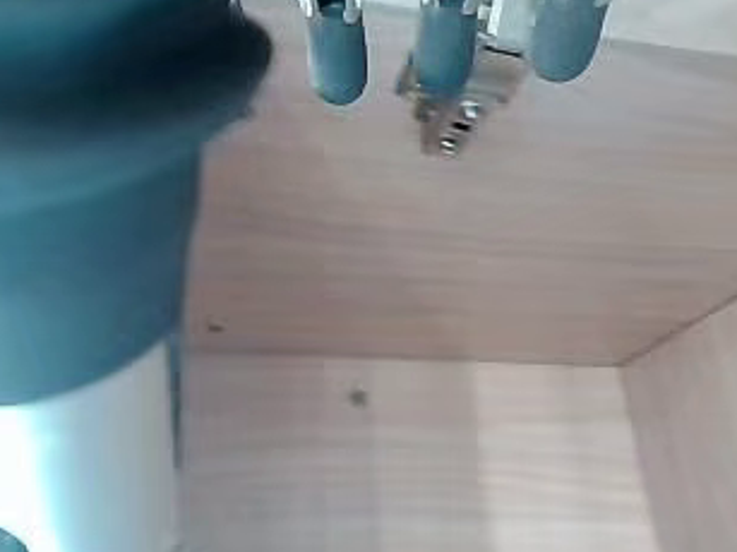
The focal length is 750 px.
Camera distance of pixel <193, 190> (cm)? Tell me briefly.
Pixel <193, 190> has a depth from the camera of 7.4 cm.
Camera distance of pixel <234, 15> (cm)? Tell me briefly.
Pixel <234, 15> has a depth from the camera of 6.8 cm.
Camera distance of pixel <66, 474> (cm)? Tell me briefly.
Pixel <66, 474> has a depth from the camera of 7.5 cm.
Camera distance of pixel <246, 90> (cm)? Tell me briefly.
Pixel <246, 90> has a depth from the camera of 6.7 cm.
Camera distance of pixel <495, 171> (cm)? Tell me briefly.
Pixel <495, 171> has a depth from the camera of 34.7 cm.
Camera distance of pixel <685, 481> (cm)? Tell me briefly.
Pixel <685, 481> has a depth from the camera of 52.1 cm.
